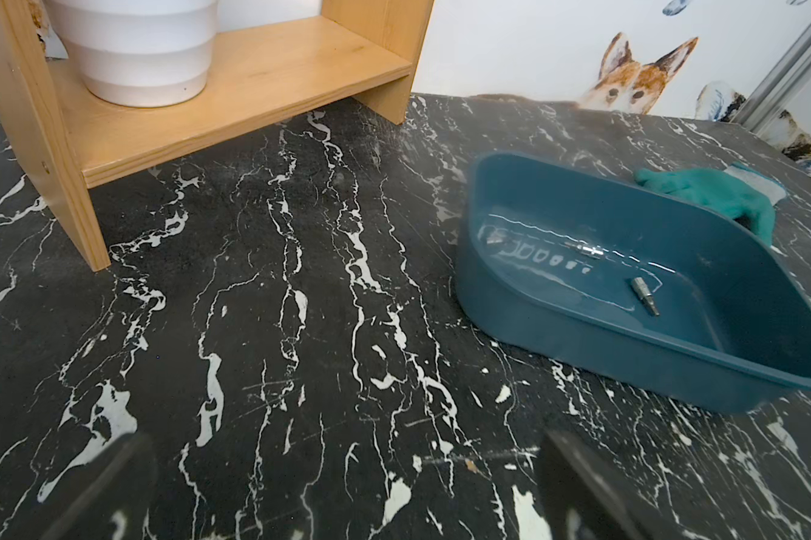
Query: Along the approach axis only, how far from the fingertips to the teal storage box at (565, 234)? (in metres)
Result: 0.277 m.
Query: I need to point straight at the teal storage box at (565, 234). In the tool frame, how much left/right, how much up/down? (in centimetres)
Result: Right 20.6 cm and down 9.5 cm.
